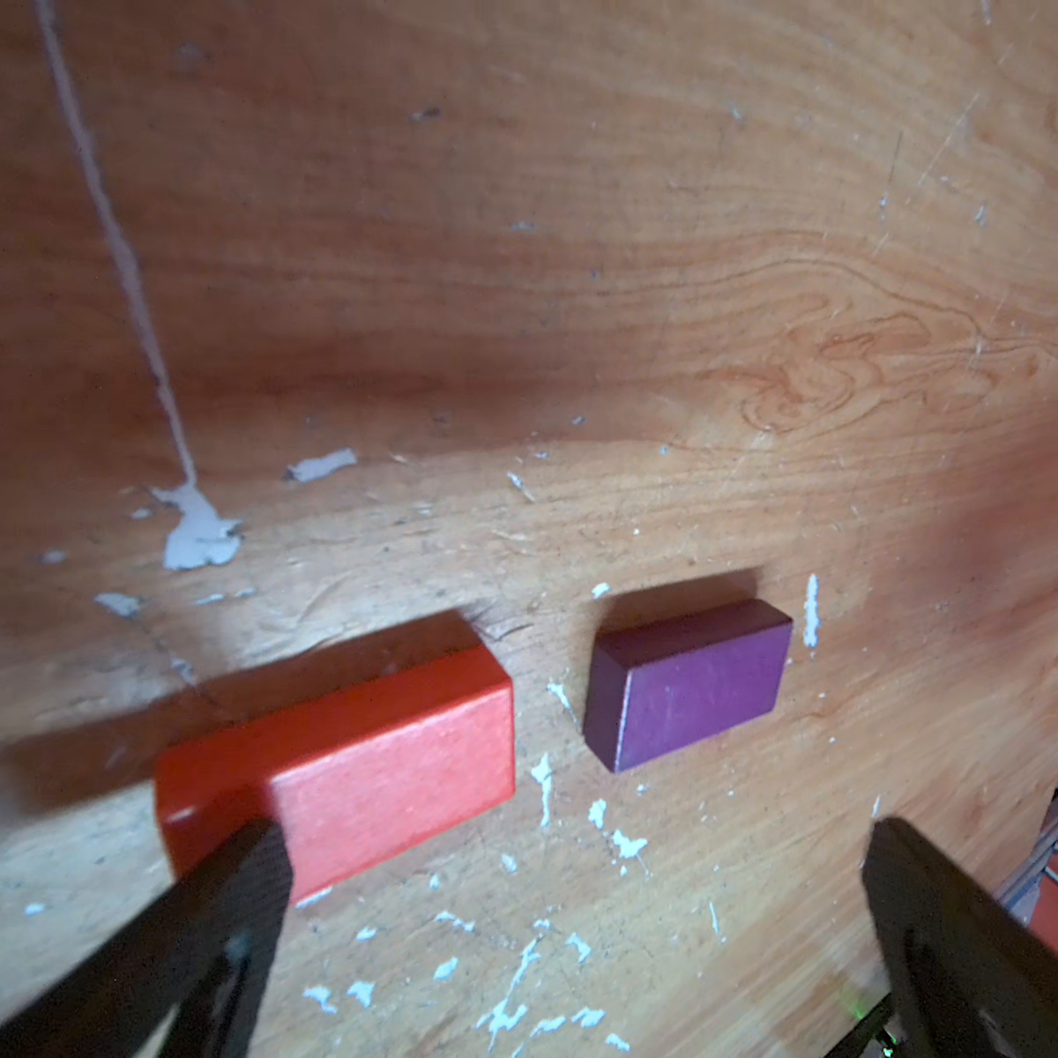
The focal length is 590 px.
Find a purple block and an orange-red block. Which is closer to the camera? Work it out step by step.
Purple block: pixel (689, 687), depth ≈ 14.8 cm
Orange-red block: pixel (357, 779), depth ≈ 10.1 cm
Comparison: 10.1 < 14.8
Answer: orange-red block
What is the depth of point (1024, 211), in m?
0.195
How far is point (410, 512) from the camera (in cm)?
11.0
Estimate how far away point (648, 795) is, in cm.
17.7
